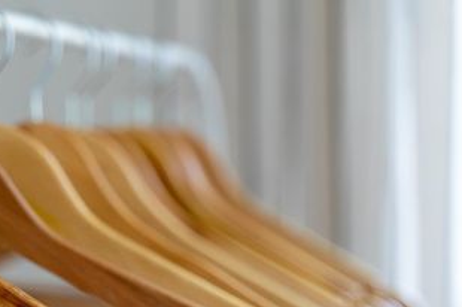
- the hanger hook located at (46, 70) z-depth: 112.6 cm
